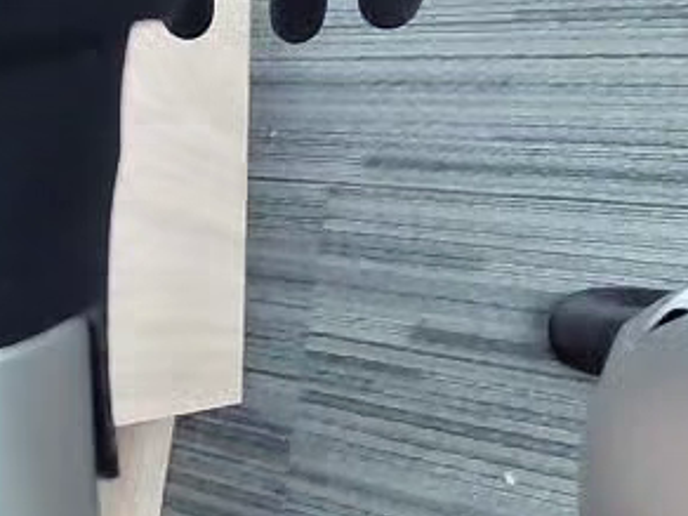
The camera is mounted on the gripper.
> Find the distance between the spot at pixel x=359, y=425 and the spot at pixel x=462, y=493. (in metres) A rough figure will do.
0.09
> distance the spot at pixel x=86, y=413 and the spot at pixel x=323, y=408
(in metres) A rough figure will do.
0.59
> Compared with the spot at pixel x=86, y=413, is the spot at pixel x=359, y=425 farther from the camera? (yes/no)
Yes.
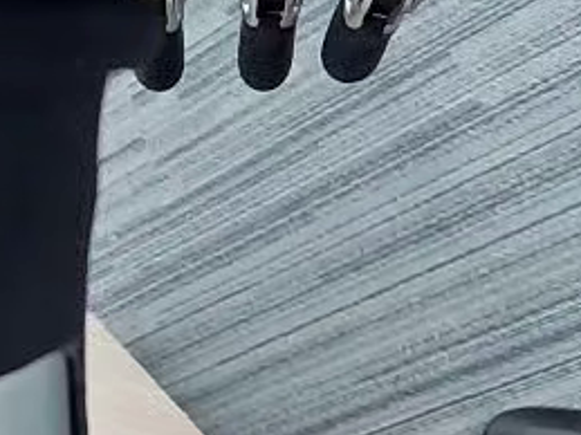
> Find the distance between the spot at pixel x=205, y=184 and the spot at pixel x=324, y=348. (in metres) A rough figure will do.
0.23
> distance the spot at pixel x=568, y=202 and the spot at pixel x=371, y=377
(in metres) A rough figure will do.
0.23
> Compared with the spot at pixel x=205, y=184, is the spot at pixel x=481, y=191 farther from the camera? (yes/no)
No.
